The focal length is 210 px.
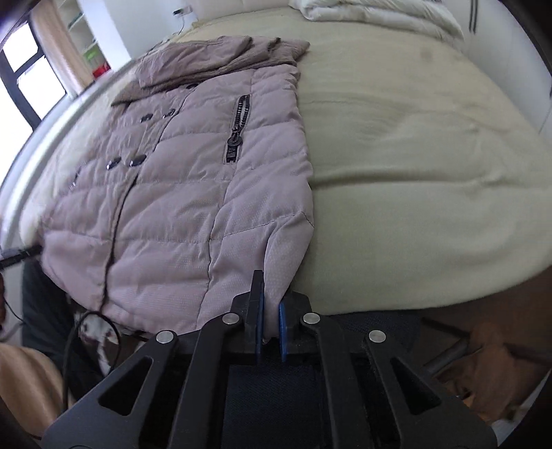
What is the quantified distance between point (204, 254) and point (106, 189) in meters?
0.197

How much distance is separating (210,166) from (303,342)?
20.1 cm

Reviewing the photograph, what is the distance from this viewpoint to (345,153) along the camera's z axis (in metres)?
0.219

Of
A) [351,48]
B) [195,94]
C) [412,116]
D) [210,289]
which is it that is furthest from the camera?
[351,48]

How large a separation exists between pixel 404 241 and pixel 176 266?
0.619 feet

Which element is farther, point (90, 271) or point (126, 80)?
point (126, 80)

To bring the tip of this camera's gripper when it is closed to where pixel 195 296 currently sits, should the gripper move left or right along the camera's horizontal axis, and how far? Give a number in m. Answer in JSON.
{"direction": "left", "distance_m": 0.060}

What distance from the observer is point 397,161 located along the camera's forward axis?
203 mm

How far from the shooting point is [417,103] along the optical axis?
0.260 meters

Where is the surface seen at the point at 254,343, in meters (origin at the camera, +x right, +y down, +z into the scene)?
(-0.006, 0.044, 0.069)

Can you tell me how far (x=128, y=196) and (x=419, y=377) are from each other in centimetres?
28.8

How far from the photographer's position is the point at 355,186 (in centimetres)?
19.3

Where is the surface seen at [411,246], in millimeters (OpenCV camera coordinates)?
(112, 17, 144)

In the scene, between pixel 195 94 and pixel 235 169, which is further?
pixel 195 94

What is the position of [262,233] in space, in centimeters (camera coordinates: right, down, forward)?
(-0.7, 0.7, 15.1)

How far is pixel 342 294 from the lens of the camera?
0.463 feet

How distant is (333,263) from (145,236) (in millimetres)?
173

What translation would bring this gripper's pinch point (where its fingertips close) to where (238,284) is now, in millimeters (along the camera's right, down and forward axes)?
(-24, 5, 15)

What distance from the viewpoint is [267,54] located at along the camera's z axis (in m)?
0.337

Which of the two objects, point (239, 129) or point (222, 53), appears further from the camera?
point (222, 53)

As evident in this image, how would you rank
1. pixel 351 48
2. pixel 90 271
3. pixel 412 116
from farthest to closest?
pixel 351 48 → pixel 412 116 → pixel 90 271

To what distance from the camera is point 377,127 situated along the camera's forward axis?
0.237 meters

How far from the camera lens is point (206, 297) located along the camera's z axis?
14.8 cm

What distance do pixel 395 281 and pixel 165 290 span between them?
0.598 feet

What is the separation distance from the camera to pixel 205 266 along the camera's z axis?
0.162 metres

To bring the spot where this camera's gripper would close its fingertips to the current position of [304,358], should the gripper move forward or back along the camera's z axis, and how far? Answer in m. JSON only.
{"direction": "back", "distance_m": 0.064}

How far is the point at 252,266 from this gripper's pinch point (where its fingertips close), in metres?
0.023
